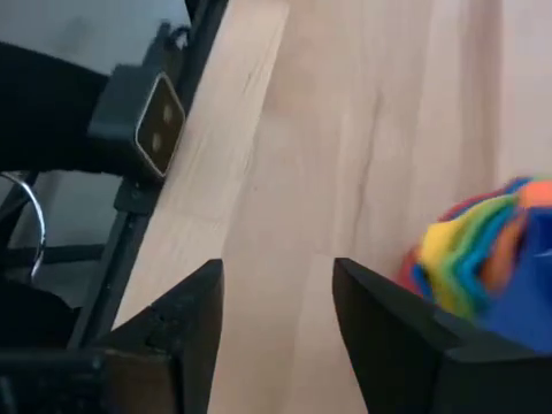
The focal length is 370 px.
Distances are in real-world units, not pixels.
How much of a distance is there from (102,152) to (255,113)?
9.9 centimetres

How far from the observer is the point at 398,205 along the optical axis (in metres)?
0.215

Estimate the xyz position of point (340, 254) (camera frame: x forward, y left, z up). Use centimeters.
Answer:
(20.4, -3.4, -2.6)

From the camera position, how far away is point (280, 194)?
0.216m

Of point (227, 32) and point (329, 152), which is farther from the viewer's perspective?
point (227, 32)

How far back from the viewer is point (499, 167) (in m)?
0.225

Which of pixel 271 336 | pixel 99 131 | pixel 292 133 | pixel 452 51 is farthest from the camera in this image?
pixel 452 51

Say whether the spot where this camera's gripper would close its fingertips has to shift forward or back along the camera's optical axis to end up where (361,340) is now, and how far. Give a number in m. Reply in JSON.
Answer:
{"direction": "back", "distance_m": 0.022}

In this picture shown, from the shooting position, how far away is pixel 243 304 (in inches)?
7.59

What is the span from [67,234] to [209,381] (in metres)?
0.958

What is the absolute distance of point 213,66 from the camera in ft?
0.809

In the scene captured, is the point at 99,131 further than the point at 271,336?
No

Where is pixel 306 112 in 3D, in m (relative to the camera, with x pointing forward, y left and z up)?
(0.236, -0.018, 0.060)

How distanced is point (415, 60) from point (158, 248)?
203 mm

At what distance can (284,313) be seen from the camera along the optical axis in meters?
0.192

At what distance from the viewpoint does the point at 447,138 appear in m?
0.231

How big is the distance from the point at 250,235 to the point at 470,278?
0.111 m

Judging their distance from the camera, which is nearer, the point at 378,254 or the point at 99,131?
the point at 99,131

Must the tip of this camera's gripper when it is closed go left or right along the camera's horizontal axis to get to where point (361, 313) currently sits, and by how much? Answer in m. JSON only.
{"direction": "right", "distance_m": 0.020}

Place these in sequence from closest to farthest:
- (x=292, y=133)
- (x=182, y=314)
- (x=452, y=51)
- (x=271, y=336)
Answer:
1. (x=182, y=314)
2. (x=271, y=336)
3. (x=292, y=133)
4. (x=452, y=51)

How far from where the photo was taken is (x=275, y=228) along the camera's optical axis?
20.8 centimetres

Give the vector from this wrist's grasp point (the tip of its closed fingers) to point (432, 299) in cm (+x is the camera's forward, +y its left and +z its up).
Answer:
(2.9, -5.6, -1.5)

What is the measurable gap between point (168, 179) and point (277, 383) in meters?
0.126

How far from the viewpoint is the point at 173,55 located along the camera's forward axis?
0.685ft

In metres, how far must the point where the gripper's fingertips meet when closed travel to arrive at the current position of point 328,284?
0.095

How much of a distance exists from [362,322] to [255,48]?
216mm

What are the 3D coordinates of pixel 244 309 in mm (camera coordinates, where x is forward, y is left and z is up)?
(192, 17, -53)
